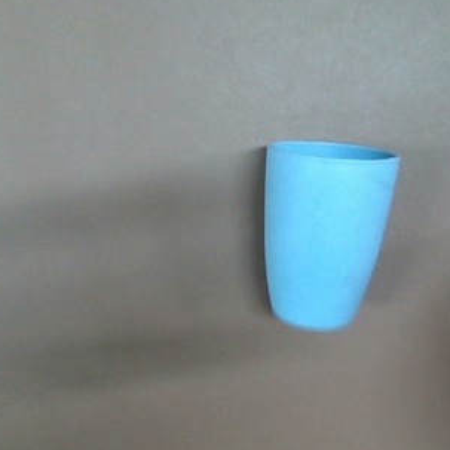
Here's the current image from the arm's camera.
Question: Can you tell how far the light-blue cup is from the camera? Report lengths in centimeters. Roughly is fine.
Answer: The image puts the light-blue cup at a depth of 29 cm.

Question: Would a 10 cm slot accommodate the light-blue cup widthwise?
Answer: yes

Question: Looking at this picture, how long is the light-blue cup? Report lengths in centimeters. Roughly is fine.
Answer: End to end, the light-blue cup spans about 11 cm.

